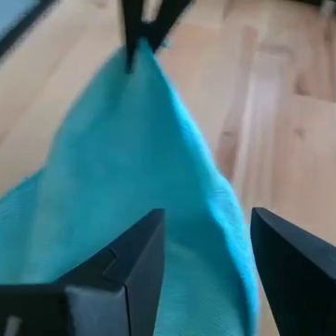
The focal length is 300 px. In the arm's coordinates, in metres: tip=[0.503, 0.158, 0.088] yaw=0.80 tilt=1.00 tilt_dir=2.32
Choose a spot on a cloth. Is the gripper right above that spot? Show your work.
Cloth: at (205, 247)
Where the gripper would land: (189, 284)
Gap right in the image ≈ 0.009 m
Gap up in the image ≈ 0.020 m
Image right, in the arm's axes = (cos(yaw), sin(yaw)) = (cos(0.80), sin(0.80)) = (0.697, 0.717)
Image up, in the arm's axes = (-sin(yaw), cos(yaw)) = (-0.717, 0.697)
Move = gap right × image right + gap up × image up = 0.009 × (0.697, 0.717) + 0.020 × (-0.717, 0.697) = (-0.008, 0.020) m
Goal = tip + move = (0.503, 0.158) + (-0.008, 0.020) = (0.495, 0.178) m
Distance to move = √((-0.008)² + 0.020²) = 0.022 m
Lined up (within 0.02 m)? 0.022 ≥ 0.02, so no
